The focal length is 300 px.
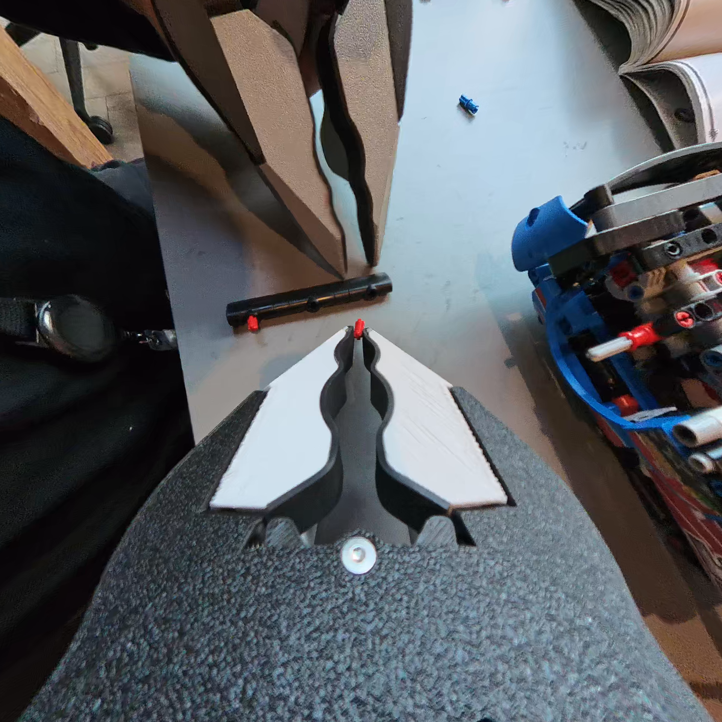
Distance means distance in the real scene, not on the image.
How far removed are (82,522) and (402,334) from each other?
0.582 ft

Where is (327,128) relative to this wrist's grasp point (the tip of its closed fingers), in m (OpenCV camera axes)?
(-0.017, -0.111, 0.010)

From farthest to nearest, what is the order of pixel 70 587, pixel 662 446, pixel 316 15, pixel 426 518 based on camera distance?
pixel 70 587 → pixel 316 15 → pixel 662 446 → pixel 426 518

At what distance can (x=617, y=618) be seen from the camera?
0.157 ft

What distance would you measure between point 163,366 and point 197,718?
165mm

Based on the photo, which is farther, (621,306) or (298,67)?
(621,306)

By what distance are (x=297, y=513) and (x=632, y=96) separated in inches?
13.77

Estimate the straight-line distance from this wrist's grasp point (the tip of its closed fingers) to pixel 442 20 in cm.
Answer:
27.1

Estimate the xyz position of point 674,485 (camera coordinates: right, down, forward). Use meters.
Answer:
(0.108, 0.043, 0.104)

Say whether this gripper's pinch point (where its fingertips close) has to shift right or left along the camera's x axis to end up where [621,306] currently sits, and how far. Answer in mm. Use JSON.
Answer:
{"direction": "right", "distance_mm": 118}

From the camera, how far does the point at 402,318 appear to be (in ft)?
0.550

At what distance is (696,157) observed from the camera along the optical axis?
0.125m

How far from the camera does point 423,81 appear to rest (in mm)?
217

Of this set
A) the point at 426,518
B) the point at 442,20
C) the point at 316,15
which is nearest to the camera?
the point at 426,518

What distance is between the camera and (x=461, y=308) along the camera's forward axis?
171mm

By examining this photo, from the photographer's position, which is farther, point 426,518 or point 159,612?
point 426,518

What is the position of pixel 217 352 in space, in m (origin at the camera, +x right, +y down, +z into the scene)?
(-0.074, -0.005, 0.157)

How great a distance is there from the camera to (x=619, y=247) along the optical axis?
0.341 ft

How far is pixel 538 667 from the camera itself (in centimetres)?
4.0

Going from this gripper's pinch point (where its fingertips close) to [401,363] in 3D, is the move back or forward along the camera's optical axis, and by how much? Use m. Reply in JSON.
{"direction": "back", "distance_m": 0.044}

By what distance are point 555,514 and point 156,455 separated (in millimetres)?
187

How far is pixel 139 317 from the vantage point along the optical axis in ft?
0.530

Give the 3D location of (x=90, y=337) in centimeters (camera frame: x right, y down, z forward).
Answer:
(-11.7, -1.0, 13.1)

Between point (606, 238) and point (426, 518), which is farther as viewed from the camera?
point (606, 238)

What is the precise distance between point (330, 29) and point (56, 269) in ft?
0.492

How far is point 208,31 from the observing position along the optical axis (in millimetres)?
99

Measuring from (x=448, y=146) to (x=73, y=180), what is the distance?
0.220 metres
